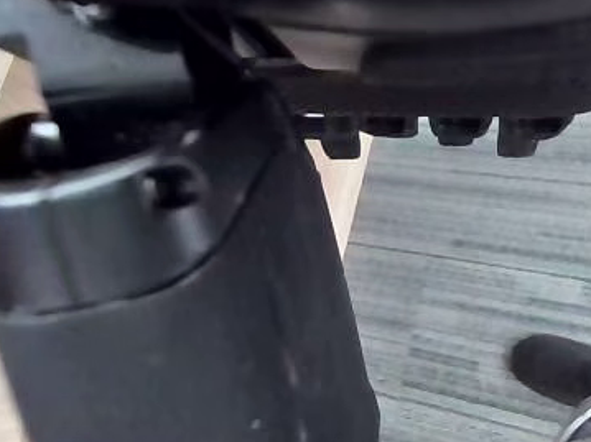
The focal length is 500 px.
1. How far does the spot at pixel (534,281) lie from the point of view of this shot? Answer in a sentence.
It's 540 millimeters away.
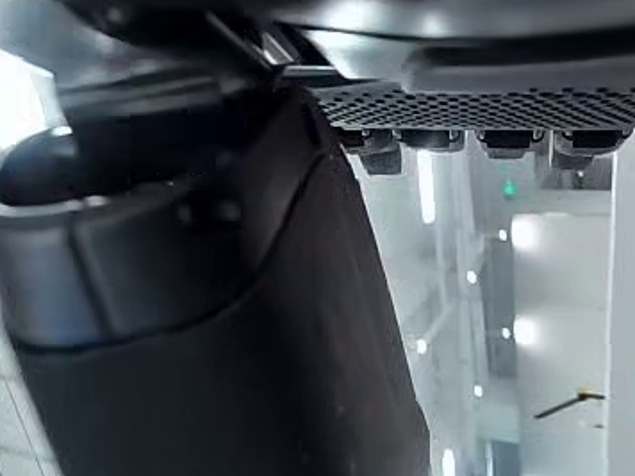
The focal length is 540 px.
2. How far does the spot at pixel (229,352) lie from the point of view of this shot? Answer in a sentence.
It's 50 millimeters away.
